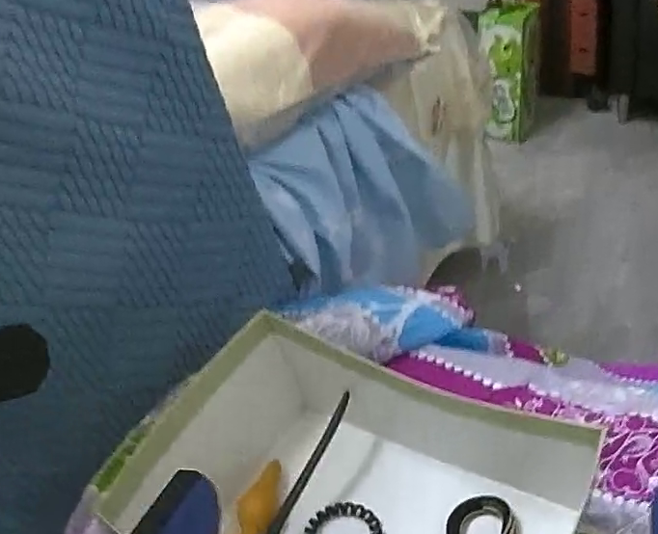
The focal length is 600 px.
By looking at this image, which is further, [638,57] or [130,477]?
[638,57]

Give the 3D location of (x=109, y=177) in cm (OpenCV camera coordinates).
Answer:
(-14.9, -6.1, 37.9)

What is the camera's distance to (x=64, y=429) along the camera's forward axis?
1.220ft

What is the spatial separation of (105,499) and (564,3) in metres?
1.619

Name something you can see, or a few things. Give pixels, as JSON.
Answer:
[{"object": "black coil hair tie", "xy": [343, 525]}, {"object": "black-and-gold bangle", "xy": [482, 528]}]

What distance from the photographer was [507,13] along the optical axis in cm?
130.5

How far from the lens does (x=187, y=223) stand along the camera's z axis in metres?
0.438

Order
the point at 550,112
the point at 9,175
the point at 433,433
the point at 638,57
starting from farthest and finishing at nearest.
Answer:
the point at 550,112 > the point at 638,57 > the point at 433,433 > the point at 9,175

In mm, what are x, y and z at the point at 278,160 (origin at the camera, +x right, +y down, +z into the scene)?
(-49, -99, 547)

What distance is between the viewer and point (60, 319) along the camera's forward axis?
0.364 metres

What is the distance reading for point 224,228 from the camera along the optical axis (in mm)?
467

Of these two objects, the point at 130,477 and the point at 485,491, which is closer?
the point at 130,477

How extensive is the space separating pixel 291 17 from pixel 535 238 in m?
0.843

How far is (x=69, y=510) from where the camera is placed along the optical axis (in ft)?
1.229

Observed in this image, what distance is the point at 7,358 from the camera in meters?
0.136

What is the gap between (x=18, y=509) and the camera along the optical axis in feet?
1.114

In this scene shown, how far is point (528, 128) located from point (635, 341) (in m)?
0.765

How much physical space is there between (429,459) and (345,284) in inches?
8.99
